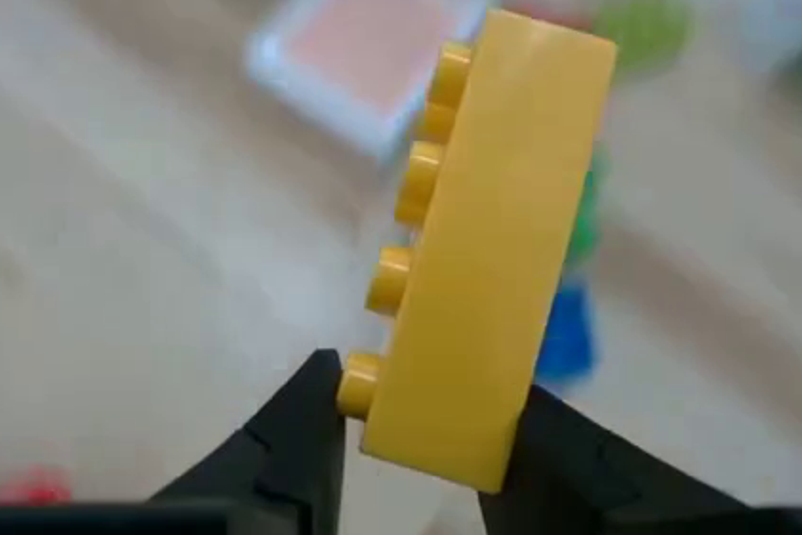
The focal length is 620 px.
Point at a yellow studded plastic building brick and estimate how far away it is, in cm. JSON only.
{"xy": [498, 162], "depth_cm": 8.6}
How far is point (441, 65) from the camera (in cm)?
9.1
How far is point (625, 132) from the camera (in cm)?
27.7
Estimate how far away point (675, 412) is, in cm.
23.0
